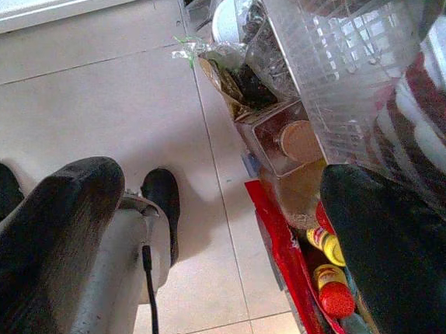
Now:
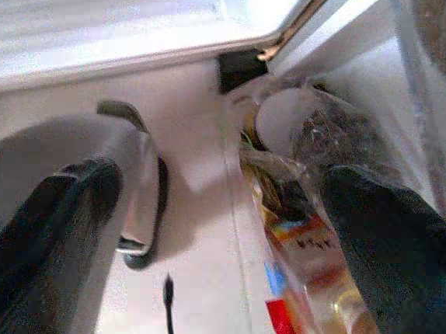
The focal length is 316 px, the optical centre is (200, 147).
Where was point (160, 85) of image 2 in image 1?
[131, 21]
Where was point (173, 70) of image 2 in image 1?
[142, 5]
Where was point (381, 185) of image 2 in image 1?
on the gripper
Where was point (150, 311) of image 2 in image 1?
hidden
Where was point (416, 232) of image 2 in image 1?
on the gripper
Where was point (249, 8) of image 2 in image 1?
out of view
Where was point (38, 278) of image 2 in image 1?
on the gripper
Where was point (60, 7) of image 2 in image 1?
out of view
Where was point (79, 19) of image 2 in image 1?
out of view
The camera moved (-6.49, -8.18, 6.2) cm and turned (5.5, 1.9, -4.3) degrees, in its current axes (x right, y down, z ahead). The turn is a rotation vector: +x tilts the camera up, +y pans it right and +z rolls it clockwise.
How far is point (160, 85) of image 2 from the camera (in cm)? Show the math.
Match in image 1: (131, 21)
Lens distortion: small
Corrected for the turn = (131, 21) rotated by (-5.5, -1.9, 4.3) degrees = (131, 49)
Shift in y = 49 - 85 = -36 px
Pixels from centre = 49 - 147 = -98 px
Depth = (focal length * move down - pixels from centre * move ahead) / shift = (316 * (-8.18) - (-98) * 6.2) / (-36) = (-2584.88 - (-607.6)) / (-36) = -1977.28 / (-36) = 54.9 cm
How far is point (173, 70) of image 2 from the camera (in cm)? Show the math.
Match in image 1: (142, 5)
Lens distortion: small
Corrected for the turn = (142, 5) rotated by (-5.5, -1.9, 4.3) degrees = (143, 35)
Shift in y = 35 - 70 = -35 px
Pixels from centre = 35 - 147 = -112 px
Depth = (focal length * move down - pixels from centre * move ahead) / shift = (316 * (-8.18) - (-112) * 6.2) / (-35) = (-2584.88 - (-694.4)) / (-35) = -1890.48 / (-35) = 54.0 cm
